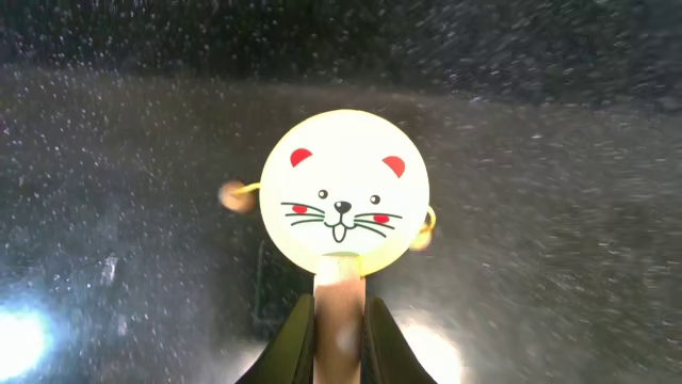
<question>Give me the range from the camera to the spot at pixel x=518, y=322.</question>
<answer>14.8 cm.</answer>
<question>What's the straight distance from the spot at pixel x=195, y=161 over to the spot at pixel x=401, y=192?</question>
<answer>9.3 cm.</answer>
<question>Find the distance between the spot at pixel x=401, y=192 and the camera.</question>
<answer>10.2 cm.</answer>
<question>Estimate depth: the spot at pixel x=255, y=28.</question>
<answer>15.5 cm.</answer>
<question>Distance from camera to the spot at pixel x=553, y=127: does it exceed 9.7 cm? Return a boolean.</question>
<answer>True</answer>
<question>Find the distance between the spot at pixel x=412, y=110 and the camera.</question>
<answer>15.4 cm.</answer>
<question>I want to know how far the spot at pixel x=630, y=163 is from the camera.</question>
<answer>15.7 cm.</answer>
<question>camera to the spot at pixel x=195, y=161 distance pls</question>
<answer>14.9 cm.</answer>
